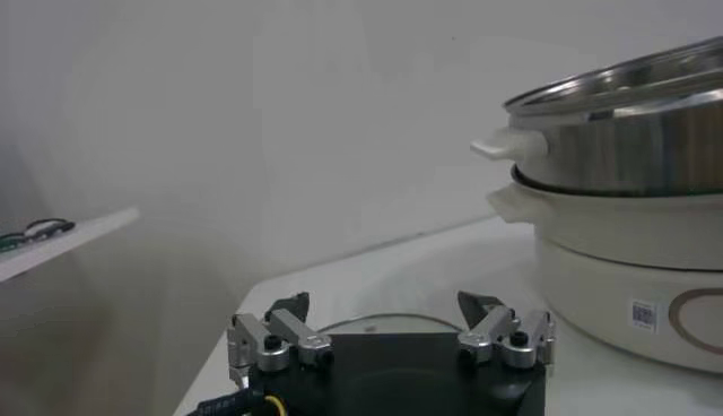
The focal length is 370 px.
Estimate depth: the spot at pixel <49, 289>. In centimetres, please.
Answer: 72.9 centimetres
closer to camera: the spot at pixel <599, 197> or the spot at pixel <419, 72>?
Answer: the spot at pixel <599, 197>
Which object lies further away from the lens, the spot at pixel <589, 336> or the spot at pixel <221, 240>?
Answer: the spot at pixel <221, 240>
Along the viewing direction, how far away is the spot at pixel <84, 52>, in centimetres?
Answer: 61.3 centimetres
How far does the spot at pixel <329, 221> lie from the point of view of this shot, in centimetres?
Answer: 69.5 centimetres
